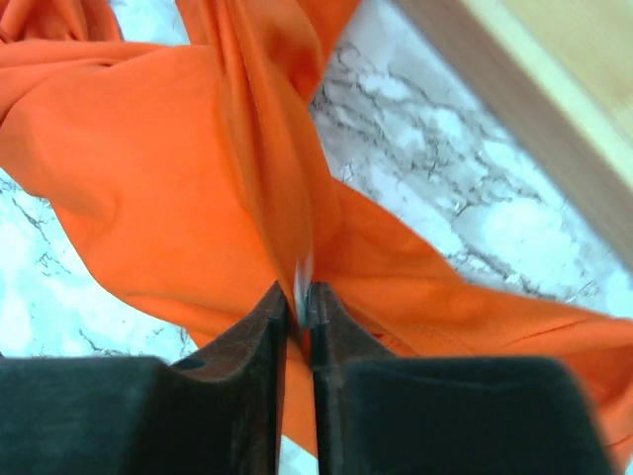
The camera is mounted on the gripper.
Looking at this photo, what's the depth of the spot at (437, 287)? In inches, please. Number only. 7.5
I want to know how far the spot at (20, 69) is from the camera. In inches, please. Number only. 9.4
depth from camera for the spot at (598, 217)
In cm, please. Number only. 21.8
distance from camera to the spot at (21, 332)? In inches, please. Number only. 11.0
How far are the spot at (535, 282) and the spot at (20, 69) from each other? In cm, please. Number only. 34.3
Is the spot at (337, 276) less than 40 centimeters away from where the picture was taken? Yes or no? yes
